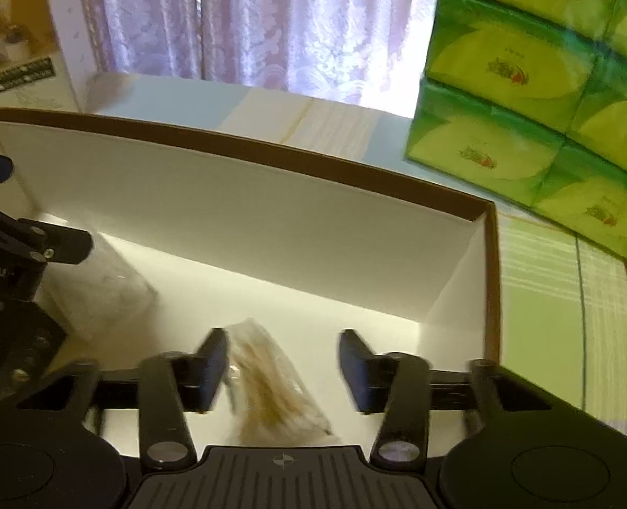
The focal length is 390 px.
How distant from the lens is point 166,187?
218mm

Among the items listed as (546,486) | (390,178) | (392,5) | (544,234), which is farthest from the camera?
(392,5)

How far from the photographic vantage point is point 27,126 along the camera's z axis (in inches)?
8.00

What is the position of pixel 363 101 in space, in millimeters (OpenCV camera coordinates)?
(175, -513, 1259)

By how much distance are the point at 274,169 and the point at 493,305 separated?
0.387 feet

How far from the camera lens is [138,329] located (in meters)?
0.237

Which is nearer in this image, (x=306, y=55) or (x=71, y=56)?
(x=71, y=56)

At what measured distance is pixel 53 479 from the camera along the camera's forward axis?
0.140 ft

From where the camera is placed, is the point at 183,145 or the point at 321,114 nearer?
the point at 183,145

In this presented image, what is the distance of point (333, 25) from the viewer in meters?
1.078

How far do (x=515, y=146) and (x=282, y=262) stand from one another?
0.706 feet

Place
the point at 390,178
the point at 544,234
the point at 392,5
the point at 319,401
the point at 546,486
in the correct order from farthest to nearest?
the point at 392,5, the point at 544,234, the point at 319,401, the point at 390,178, the point at 546,486

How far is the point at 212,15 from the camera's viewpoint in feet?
3.499

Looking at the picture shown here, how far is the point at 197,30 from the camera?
110.4 cm

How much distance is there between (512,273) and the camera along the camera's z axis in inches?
11.27

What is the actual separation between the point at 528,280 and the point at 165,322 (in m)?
0.272

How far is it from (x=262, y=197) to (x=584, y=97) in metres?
0.253

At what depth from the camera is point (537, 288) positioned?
280 mm

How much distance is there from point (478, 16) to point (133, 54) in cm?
140.4

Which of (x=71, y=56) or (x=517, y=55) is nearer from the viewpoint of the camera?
(x=517, y=55)

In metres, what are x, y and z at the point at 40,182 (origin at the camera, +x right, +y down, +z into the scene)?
(-0.209, -0.055, 0.249)

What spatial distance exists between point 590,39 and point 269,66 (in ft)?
3.901

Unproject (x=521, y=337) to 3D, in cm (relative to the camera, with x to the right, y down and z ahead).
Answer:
(15.1, 6.0, 25.4)
